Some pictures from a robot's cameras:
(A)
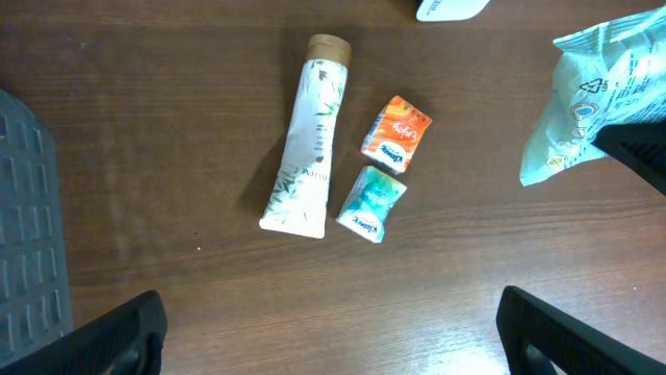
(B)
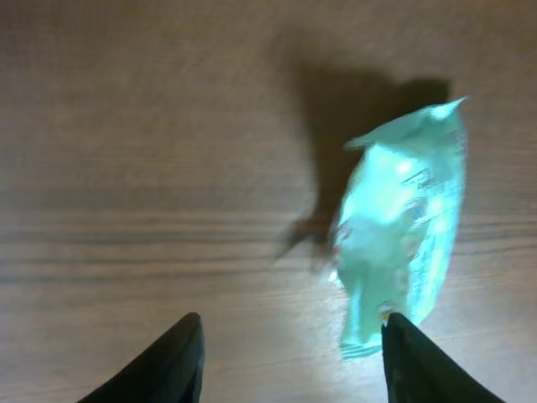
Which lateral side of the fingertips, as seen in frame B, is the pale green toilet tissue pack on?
right
